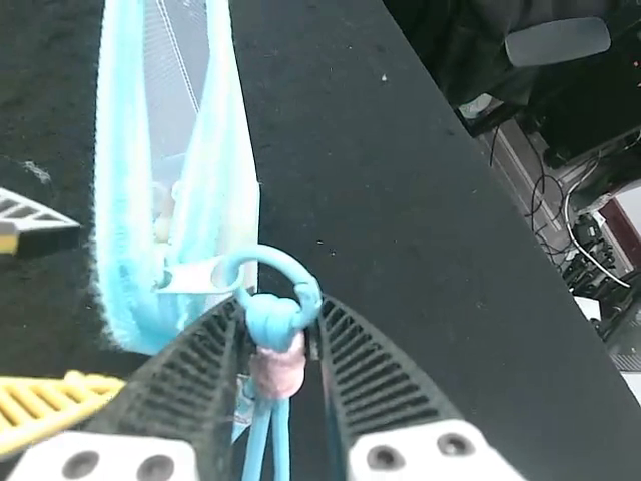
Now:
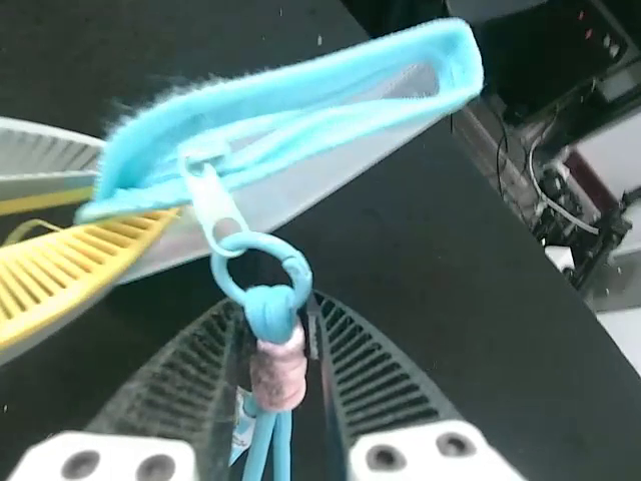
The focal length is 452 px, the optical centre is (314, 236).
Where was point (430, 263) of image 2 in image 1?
[470, 316]
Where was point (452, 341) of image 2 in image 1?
[484, 398]
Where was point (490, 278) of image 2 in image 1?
[528, 338]
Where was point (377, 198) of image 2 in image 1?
[425, 246]
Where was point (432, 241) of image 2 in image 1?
[474, 294]
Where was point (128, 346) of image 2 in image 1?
hidden
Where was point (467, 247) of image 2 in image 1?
[508, 304]
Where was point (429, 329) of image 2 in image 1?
[463, 383]
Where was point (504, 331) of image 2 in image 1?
[536, 394]
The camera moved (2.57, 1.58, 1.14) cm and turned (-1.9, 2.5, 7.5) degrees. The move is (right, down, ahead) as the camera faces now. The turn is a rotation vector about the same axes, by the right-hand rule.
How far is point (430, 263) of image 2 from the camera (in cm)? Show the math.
Same point in image 1: (470, 316)
Lens distortion: small
Without the rotation = (470, 316) rotated by (1.9, -2.5, -7.5) degrees = (456, 280)
Disparity in x = 456 - 430 = 26 px
Pixels from centre = 456 - 314 = 142 px
Depth = (focal length × move right - pixels from centre × move ahead) / disparity = (452 × 2.57 - 142 × 1.14) / 26 = (1161.64 - 161.88) / 26 = 999.76 / 26 = 38.5 cm
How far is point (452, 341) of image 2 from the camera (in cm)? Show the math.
Same point in image 1: (484, 398)
Lens distortion: small
Without the rotation = (484, 398) rotated by (1.9, -2.5, -7.5) degrees = (478, 357)
Disparity in x = 478 - 452 = 26 px
Pixels from centre = 478 - 314 = 164 px
Depth = (focal length × move right - pixels from centre × move ahead) / disparity = (452 × 2.57 - 164 × 1.14) / 26 = (1161.64 - 186.96) / 26 = 974.68 / 26 = 37.5 cm
